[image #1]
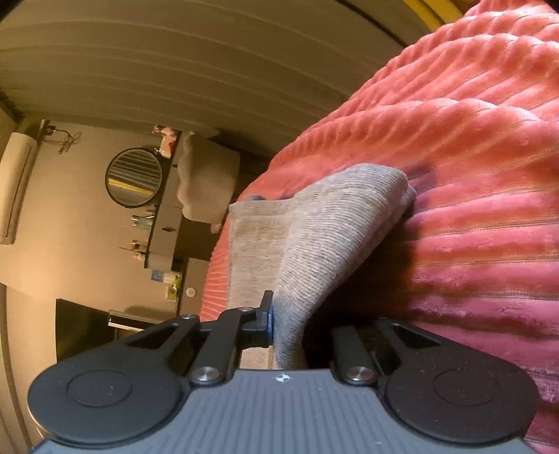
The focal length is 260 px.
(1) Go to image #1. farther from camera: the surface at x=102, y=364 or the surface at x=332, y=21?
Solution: The surface at x=332, y=21.
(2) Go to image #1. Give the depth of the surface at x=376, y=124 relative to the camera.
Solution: 6.4 in.
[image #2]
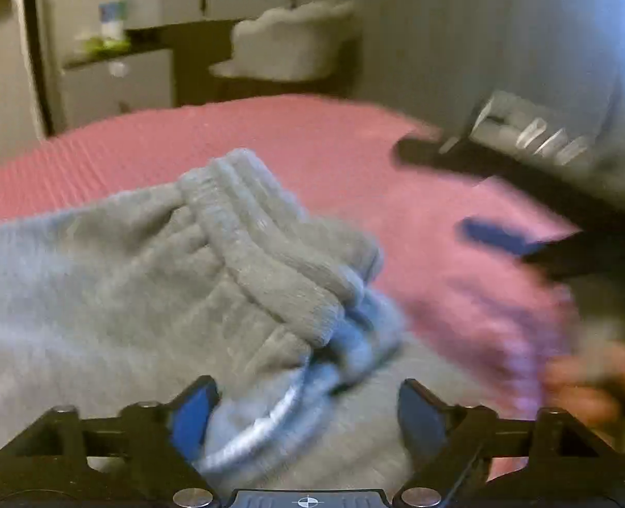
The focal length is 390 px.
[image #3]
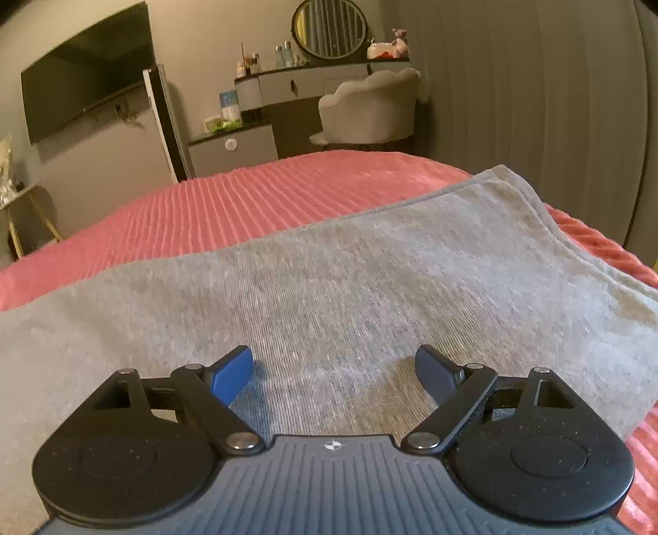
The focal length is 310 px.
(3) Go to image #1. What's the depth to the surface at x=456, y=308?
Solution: 3.6 in.
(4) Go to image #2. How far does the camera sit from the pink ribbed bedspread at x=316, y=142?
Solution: 20.3 in.
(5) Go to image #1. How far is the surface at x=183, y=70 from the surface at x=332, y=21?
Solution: 29.1 in.
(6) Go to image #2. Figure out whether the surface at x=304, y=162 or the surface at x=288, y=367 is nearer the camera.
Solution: The surface at x=288, y=367.
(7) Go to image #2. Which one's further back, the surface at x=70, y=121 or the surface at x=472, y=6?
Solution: The surface at x=70, y=121.
